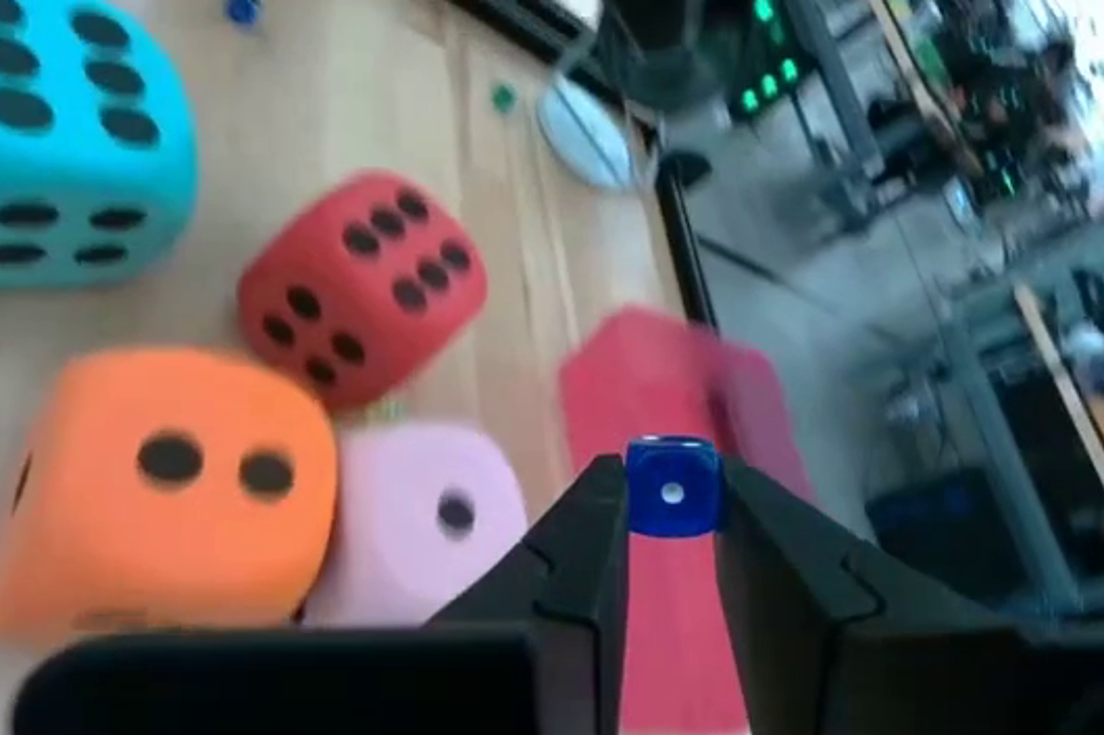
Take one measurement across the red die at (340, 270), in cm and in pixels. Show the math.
Actual size ≈ 7.7 cm
Edge pixels: (292, 222), (429, 359)
Size in pixels = sqrt((429 - 292)^2 + (359 - 222)^2) = 194 px
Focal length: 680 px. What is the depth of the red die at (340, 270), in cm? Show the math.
Depth = focal length * actual size / size in pixels = 680 * 7.7 / 194 = 27.0 cm
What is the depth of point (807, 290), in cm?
326.4
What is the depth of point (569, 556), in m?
0.071
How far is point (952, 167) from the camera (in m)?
3.405
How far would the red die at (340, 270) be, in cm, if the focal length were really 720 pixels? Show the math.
Depth = focal length * actual size / size in pixels = 720 * 7.7 / 194 = 28.6 cm
